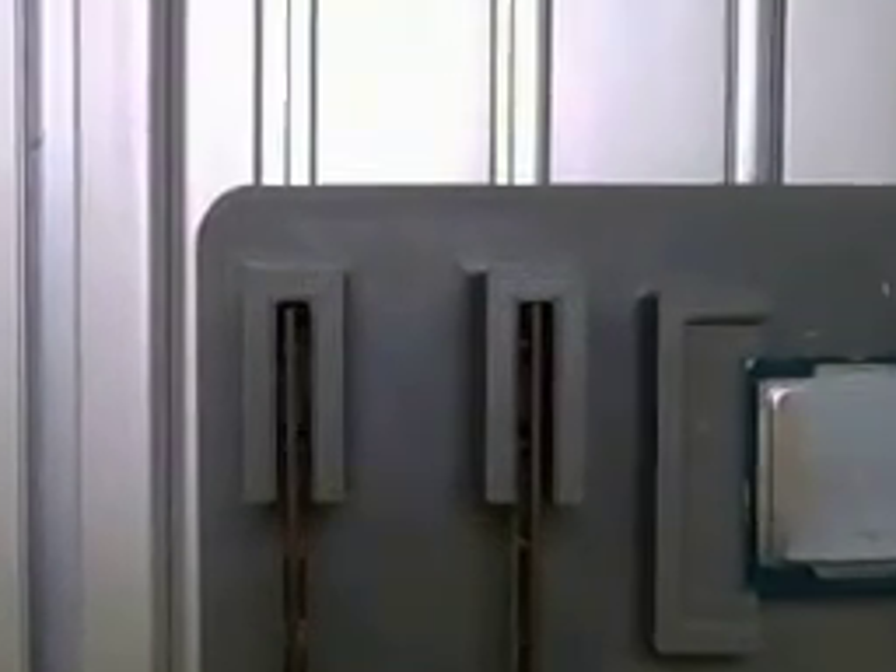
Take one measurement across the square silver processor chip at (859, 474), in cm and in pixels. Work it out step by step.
Physical size ≈ 3.5 cm
Edges: (859, 362), (859, 582)
Size in pixels = 582 - 362 = 220 px
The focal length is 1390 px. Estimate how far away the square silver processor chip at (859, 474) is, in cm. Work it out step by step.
Depth = focal length * physical size / size in pixels = 1390 * 3.5 / 220 = 22.1 cm
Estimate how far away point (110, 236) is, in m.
0.232
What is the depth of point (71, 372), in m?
0.234
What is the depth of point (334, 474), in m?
0.208
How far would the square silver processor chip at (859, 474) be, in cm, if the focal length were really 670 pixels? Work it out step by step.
Depth = focal length * physical size / size in pixels = 670 * 3.5 / 220 = 10.7 cm
